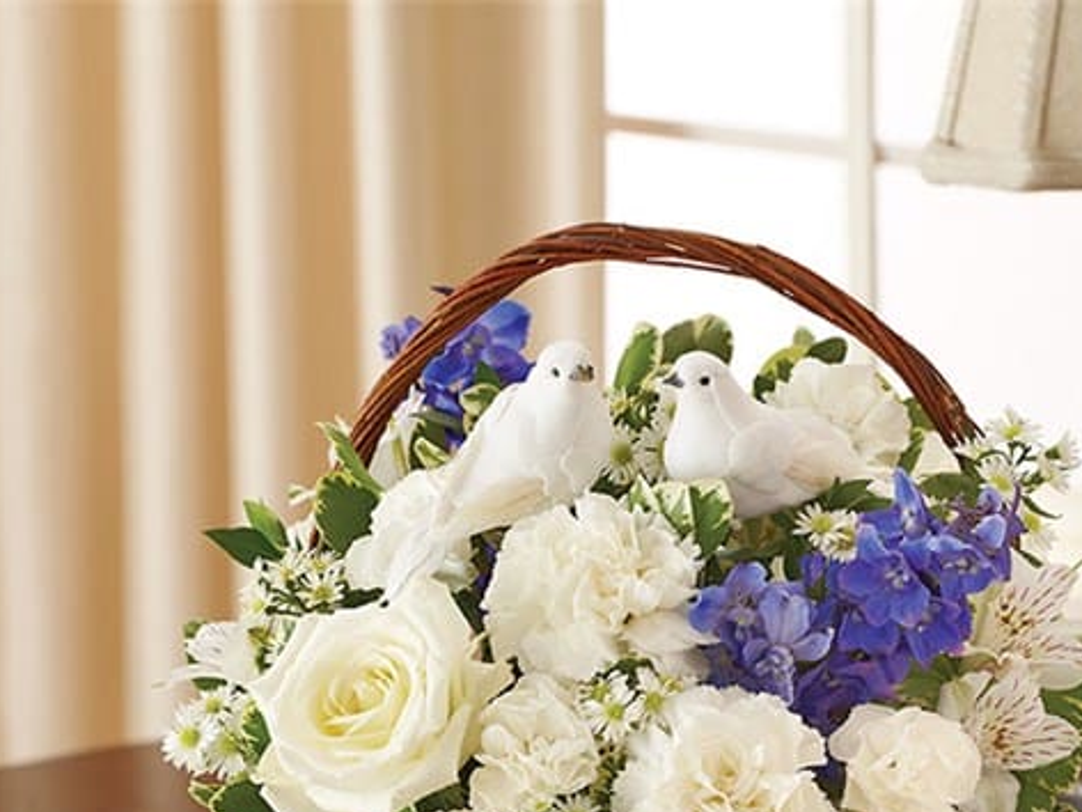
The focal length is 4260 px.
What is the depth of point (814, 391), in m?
1.462
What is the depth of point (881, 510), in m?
1.371
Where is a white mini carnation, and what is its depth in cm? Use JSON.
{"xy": [727, 810], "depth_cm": 130.8}
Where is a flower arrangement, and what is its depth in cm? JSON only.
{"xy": [645, 666], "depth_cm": 134.0}
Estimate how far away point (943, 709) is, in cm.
137.1
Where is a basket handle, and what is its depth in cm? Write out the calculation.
Position in the image: (654, 255)
Edges: (434, 310), (934, 365)
Size in the image = √((934 - 434)² + (365 - 310)²) = 503 px
Real size ≈ 16.7 cm
Distance = focal length · real size / size in the image = 4260 · 16.7 / 503 = 141.4 cm
